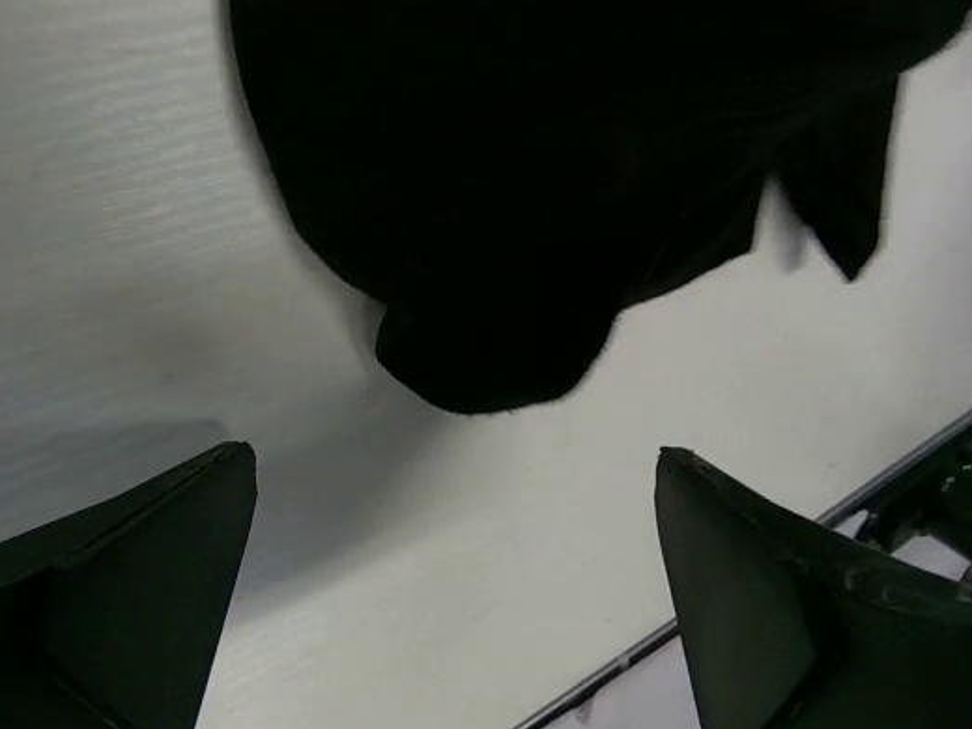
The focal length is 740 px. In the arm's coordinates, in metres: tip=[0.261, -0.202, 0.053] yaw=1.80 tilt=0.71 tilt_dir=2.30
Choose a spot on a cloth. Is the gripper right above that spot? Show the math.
Cloth: pixel (526, 128)
Spot straight below the gripper: (361, 381)
Offset right in the image: about 0.025 m
Offset up in the image: about 0.061 m
Image right, in the arm's axes = (cos(yaw), sin(yaw)) = (cos(1.80), sin(1.80)) = (-0.227, 0.974)
Image up, in the arm's axes = (-sin(yaw), cos(yaw)) = (-0.974, -0.227)
Move = offset right * image right + offset up * image up = 0.025 * (-0.227, 0.974) + 0.061 * (-0.974, -0.227) = (-0.065, 0.011) m
Target = tip + move = (0.261, -0.202) + (-0.065, 0.011) = (0.196, -0.191) m
Distance to move = sqrt((-0.065)^2 + 0.011^2) = 0.066 m
Lined up (within 0.02 m)? 0.066 >= 0.02, so no
